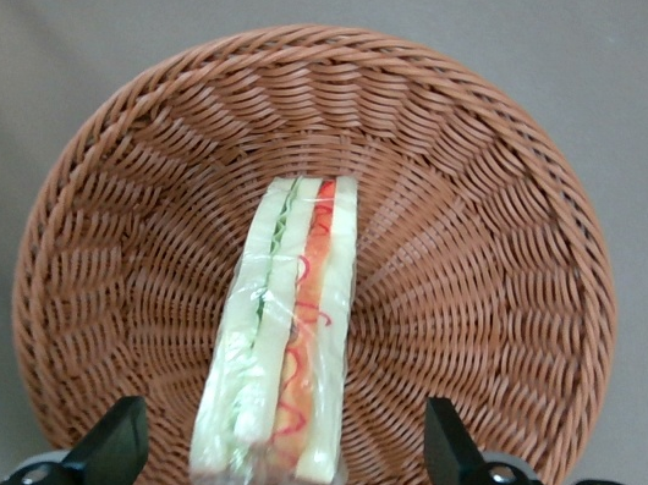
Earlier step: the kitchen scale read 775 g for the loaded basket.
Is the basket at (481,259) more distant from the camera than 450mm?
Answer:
No
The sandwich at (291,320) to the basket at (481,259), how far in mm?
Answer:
125mm
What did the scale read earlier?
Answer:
The scale read 775 g.
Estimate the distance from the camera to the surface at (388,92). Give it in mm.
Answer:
224mm
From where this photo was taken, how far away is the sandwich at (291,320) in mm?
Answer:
188mm
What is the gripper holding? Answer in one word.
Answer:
Nothing
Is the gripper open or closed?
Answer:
The gripper is open, with its two fingers apart.
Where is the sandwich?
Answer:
The sandwich is in the wicker basket.
